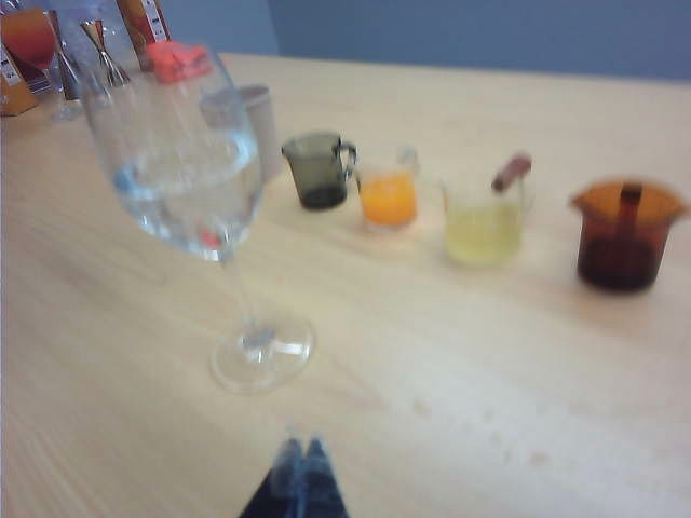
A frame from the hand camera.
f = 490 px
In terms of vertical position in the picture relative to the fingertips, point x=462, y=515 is further down.
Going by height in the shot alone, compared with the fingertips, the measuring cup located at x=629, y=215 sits higher.
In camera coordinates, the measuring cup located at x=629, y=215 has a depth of 311mm.
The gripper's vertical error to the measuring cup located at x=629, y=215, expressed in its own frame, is 58mm down.
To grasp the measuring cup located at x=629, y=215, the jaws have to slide right.
